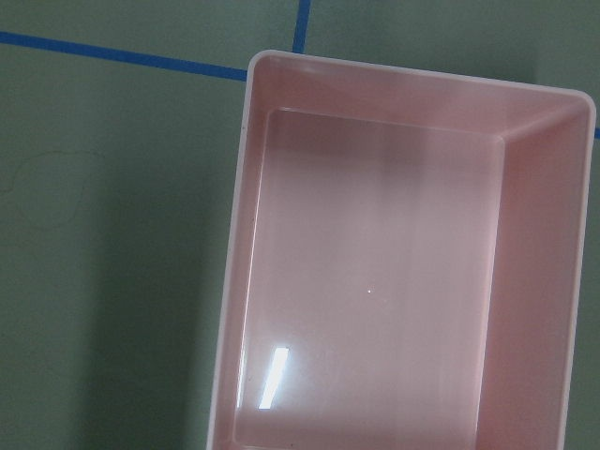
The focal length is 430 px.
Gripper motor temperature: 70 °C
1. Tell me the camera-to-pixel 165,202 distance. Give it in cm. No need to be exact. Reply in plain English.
Maybe 38cm.
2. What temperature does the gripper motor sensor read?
The gripper motor sensor reads 70 °C.
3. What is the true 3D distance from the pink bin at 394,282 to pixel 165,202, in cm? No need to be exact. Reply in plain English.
About 22cm apart.
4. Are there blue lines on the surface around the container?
Yes, there are.
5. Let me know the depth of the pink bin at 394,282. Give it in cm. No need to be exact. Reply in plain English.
Its depth is about 39cm.
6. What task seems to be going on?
The camera seems to be looking down into a container, perhaps before something is put in it, but no action is clearly under way.
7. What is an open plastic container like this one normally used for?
It is normally used for holding or storing things.
